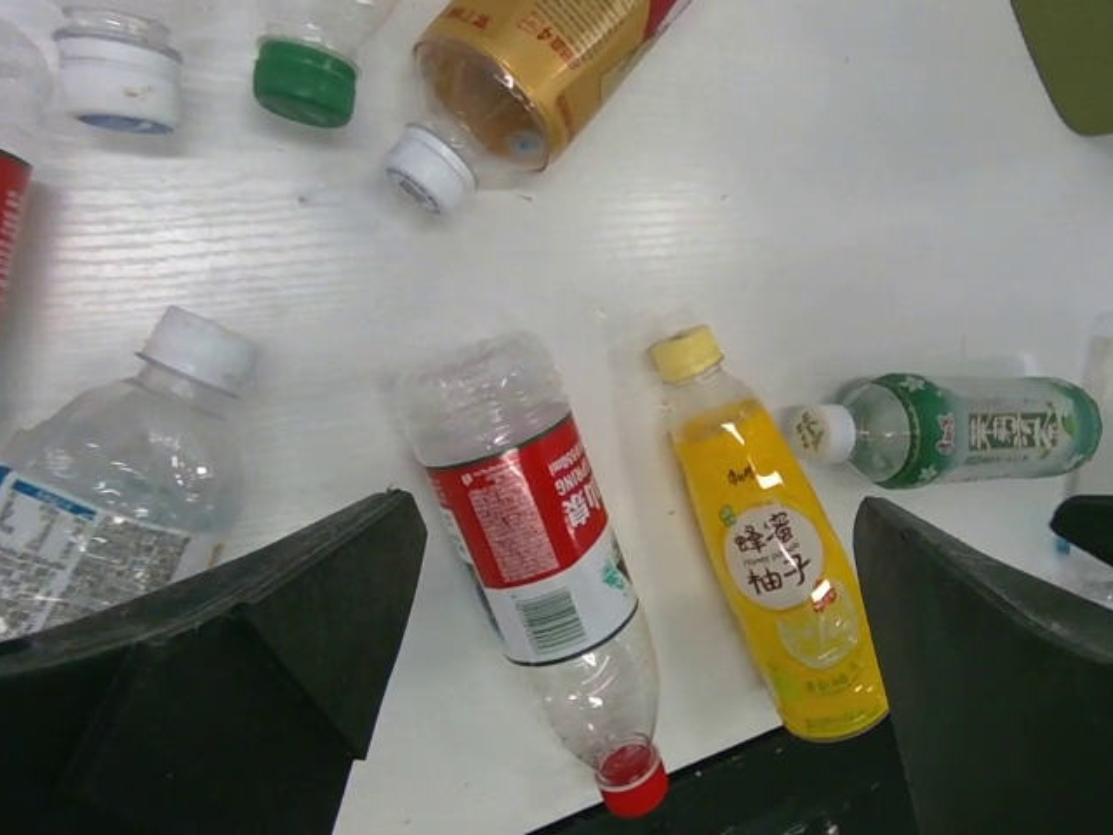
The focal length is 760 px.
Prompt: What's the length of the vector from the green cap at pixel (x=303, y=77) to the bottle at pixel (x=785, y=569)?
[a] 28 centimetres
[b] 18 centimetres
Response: [a] 28 centimetres

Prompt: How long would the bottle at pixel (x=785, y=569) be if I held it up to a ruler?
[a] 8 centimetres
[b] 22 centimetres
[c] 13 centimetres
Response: [b] 22 centimetres

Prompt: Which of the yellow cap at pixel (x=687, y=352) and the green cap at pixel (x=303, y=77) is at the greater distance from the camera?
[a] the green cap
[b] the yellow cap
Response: [b] the yellow cap

